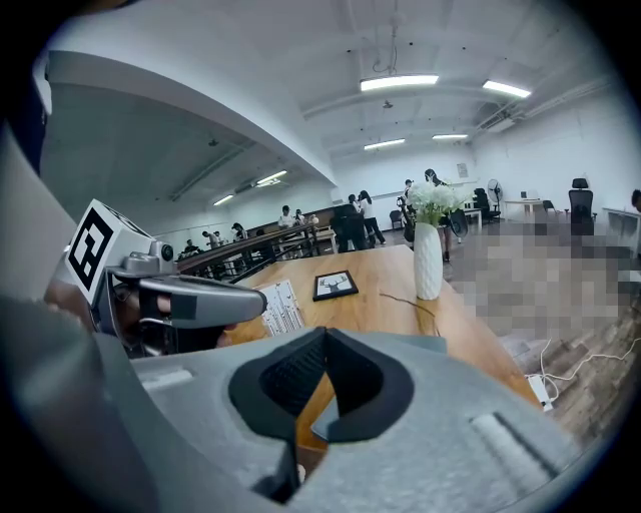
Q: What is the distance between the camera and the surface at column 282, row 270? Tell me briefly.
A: The depth is 0.95 m.
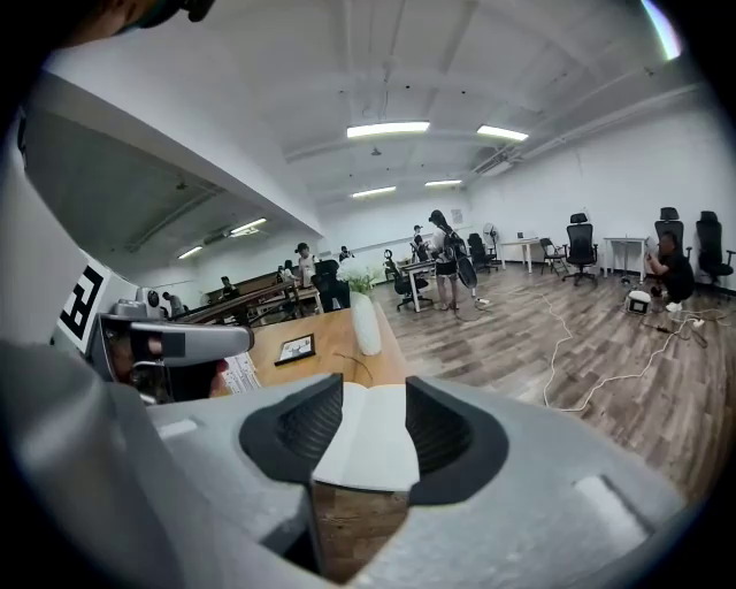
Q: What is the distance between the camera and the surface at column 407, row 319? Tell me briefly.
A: The depth is 2.72 m.
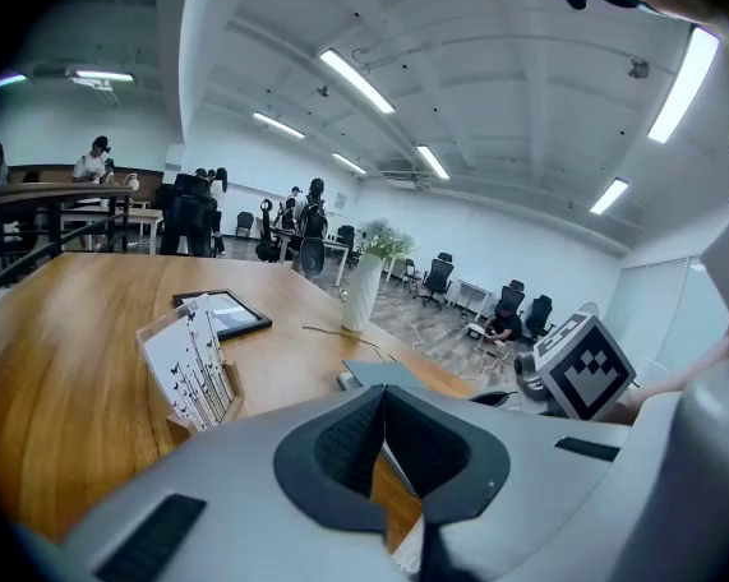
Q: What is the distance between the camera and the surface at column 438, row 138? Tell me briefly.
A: The depth is 3.36 m.
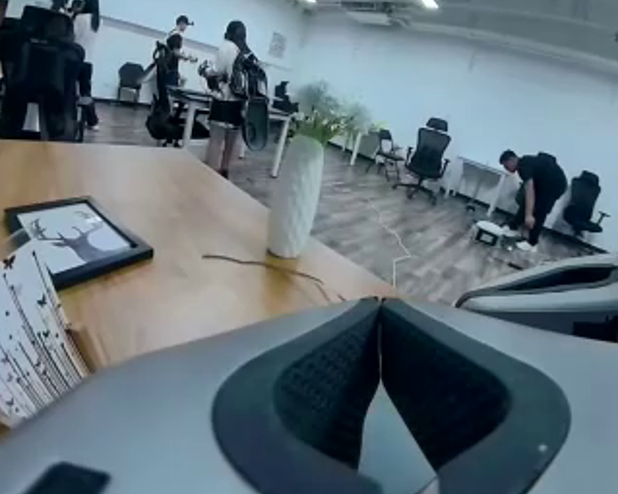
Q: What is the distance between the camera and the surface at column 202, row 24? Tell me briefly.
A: The depth is 4.31 m.
